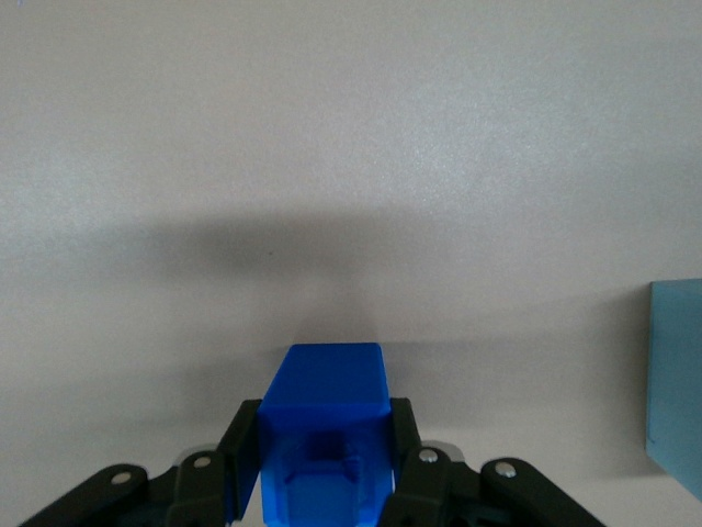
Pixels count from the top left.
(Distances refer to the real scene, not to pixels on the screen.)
Question: If I drew a straight line from the spot at pixel column 169, row 384 to the spot at pixel column 445, row 332, how long would it be?
Answer: ~14.3cm.

Question: depth from camera for the spot at pixel column 634, row 58
Answer: ~18.7cm.

Question: does the spot at pixel column 20, row 451 sit further than 50cm away from the lens
(Y/N)
Answer: N.

